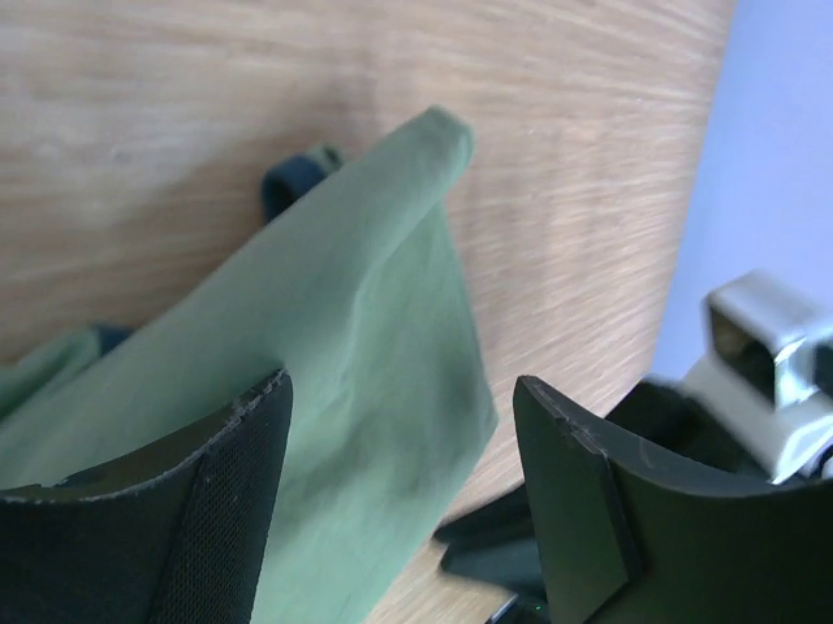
Question: To grab the cloth @ column 345, row 295, do I steer left or right?
Answer: Left.

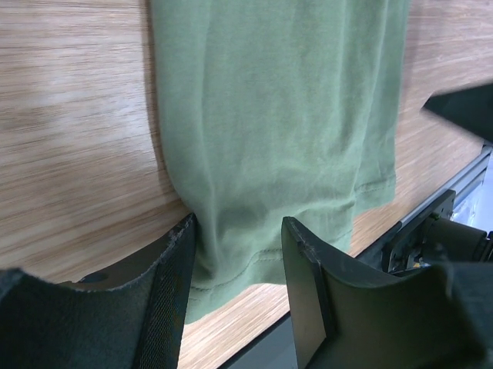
Question: To grab the cloth @ column 278, row 91, do I steer left or right?
Answer: Right.

